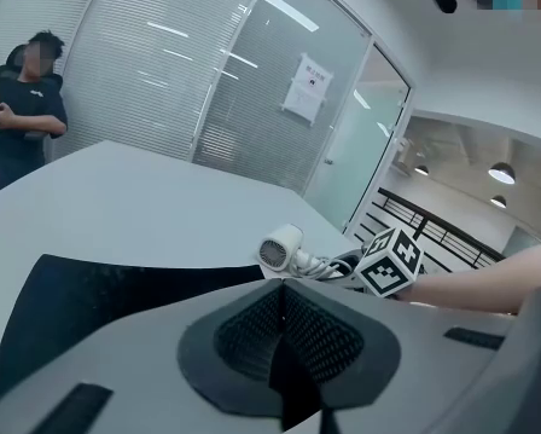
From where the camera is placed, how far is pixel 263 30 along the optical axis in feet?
2.827

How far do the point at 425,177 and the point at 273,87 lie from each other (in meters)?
3.736

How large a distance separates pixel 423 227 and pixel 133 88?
8.979 feet

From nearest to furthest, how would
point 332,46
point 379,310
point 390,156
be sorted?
point 379,310, point 332,46, point 390,156

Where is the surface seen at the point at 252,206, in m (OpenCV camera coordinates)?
(-0.061, -0.037, 0.637)

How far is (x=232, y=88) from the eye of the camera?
40.60 inches

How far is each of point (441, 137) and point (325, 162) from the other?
105.13 inches

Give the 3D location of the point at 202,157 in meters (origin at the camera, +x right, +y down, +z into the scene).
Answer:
(-0.489, -0.408, 1.218)

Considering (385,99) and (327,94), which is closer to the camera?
(327,94)

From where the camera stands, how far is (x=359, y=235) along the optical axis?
2.332m

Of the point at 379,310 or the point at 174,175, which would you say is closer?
the point at 379,310

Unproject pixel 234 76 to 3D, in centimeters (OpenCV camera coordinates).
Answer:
(-25.5, -91.4, 99.2)

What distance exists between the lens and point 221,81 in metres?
0.986

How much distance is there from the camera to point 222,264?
13.61 inches

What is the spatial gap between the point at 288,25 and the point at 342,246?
1.473m

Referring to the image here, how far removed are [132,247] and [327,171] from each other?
1.718 metres

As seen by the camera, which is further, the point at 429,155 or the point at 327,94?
the point at 429,155

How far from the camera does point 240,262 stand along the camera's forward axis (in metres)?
0.367

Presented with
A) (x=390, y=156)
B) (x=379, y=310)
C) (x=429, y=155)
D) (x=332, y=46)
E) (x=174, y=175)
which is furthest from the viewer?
(x=429, y=155)

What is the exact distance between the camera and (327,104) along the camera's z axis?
128.6 cm

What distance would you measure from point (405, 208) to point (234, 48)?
7.979 feet

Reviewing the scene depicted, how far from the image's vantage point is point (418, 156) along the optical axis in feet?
9.729

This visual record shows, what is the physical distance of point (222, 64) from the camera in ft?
3.030
